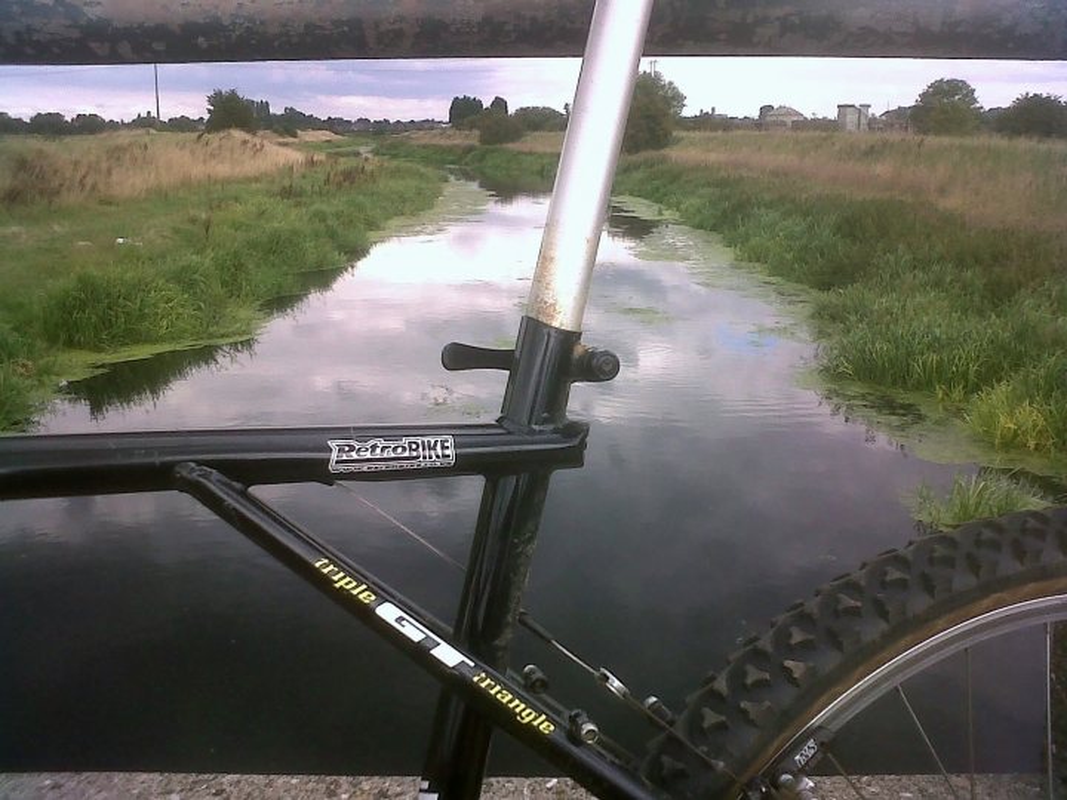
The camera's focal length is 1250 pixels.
Looking at this photo, what's the depth of the quick release lever at column 504, row 359? Use cm. Number only. 64.9
real length of the retrobike sticker at column 390, row 454? Use cm. Number only. 6.2
The quick release lever at column 504, row 359 — how long is it? Use cm. Number only. 9.1
